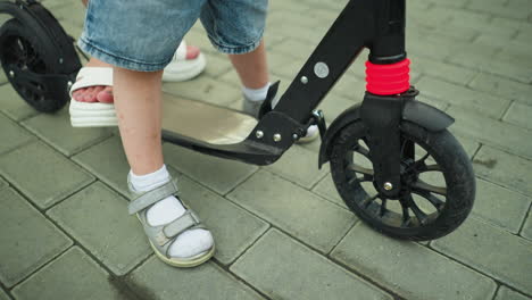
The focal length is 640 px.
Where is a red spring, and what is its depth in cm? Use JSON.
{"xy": [388, 77], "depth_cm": 76.1}
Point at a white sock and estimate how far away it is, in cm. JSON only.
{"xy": [171, 214], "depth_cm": 88.3}
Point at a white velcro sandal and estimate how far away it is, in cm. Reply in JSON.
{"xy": [167, 230], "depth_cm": 86.9}
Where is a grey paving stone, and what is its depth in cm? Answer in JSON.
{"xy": [293, 209], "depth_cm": 95.5}
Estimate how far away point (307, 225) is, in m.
0.927
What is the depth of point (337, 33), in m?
0.776
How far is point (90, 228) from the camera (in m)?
0.920
